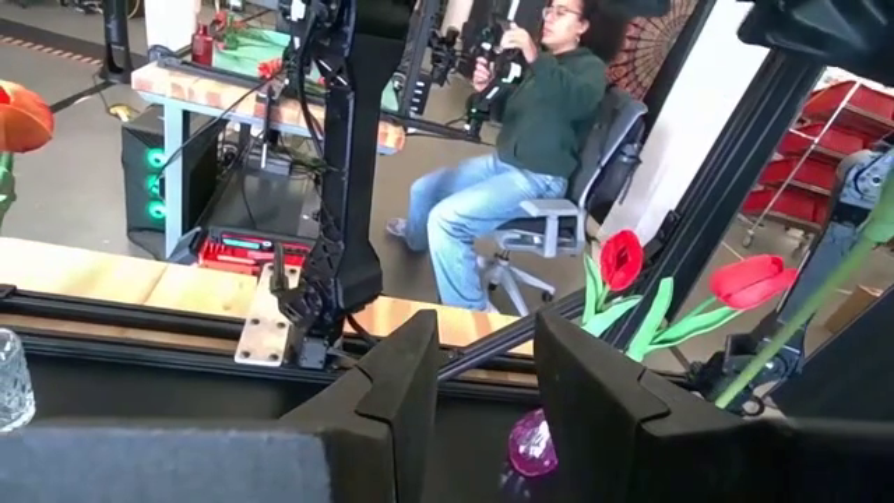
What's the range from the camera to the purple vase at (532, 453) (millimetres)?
~486mm.
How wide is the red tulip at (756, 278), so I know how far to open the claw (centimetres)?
~3.1cm.
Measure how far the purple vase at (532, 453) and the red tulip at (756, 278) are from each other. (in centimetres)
~29.4cm.
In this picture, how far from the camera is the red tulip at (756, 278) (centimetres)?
~30.3cm.
